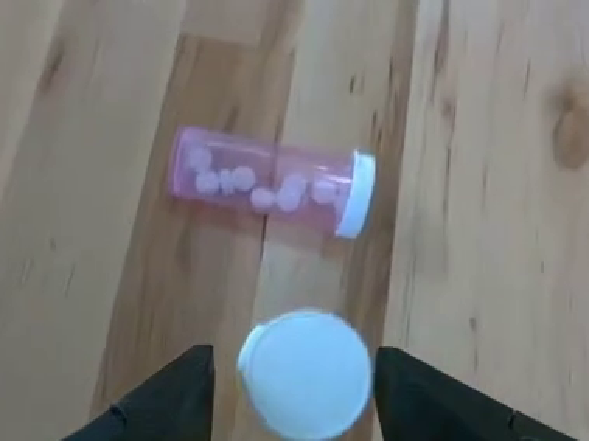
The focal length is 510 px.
Prompt: From the image, estimate how long the pink medicine bottle really is. Use centimeters. Reply in plain English.
Response: That's around 6.4 cm.

Prompt: Depth of the white cap seen at (305,364) from the viewer? Use centimeters. Reply in plain English.
Response: Maybe 10.2 cm.

Prompt: gripper aperture needed for the white cap seen at (305,364)? Use centimeters. Reply in plain English.
Response: I'd say 2.5 cm.

Prompt: How far from the white cap seen at (305,364) is the pink medicine bottle seen at (249,176)? Use centimeters. Reply in plain English.
Response: 8.6 cm or so.

